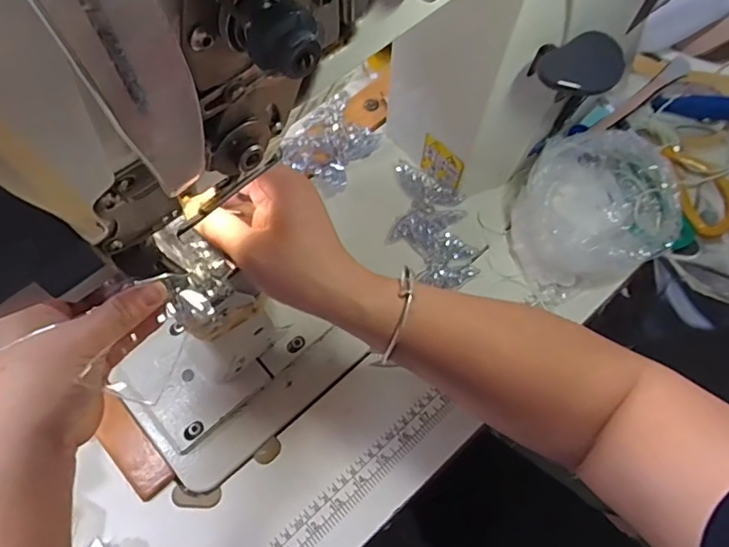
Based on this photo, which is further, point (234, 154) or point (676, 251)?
point (676, 251)

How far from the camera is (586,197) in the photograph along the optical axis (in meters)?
0.521

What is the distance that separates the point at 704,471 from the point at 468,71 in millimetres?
312

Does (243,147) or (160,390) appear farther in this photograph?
(160,390)

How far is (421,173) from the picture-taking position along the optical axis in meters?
0.559

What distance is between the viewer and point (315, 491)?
44.3cm

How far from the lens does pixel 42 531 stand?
0.258 meters

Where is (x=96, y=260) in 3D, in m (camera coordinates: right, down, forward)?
(-0.105, -0.005, 0.208)

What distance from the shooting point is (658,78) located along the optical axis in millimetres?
634

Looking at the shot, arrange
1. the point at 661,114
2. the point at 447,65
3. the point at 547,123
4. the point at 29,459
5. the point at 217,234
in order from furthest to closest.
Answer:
the point at 661,114
the point at 547,123
the point at 447,65
the point at 217,234
the point at 29,459

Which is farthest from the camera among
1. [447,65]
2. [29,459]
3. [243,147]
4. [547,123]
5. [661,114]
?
[661,114]

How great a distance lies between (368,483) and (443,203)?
27.9 cm

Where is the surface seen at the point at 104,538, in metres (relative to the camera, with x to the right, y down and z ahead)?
(-0.213, 0.217, 0.437)

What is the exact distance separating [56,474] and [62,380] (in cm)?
4.8

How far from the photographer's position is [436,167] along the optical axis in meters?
0.549

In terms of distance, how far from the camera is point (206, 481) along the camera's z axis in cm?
45.3

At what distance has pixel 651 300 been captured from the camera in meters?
0.590

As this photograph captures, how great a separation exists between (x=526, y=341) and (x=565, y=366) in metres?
0.027

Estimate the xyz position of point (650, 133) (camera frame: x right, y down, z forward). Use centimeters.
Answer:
(30.4, -14.9, 58.4)

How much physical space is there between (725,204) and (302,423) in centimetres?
45.2

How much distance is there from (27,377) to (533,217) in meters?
0.406

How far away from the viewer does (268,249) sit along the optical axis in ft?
1.007

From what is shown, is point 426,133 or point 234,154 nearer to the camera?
point 234,154
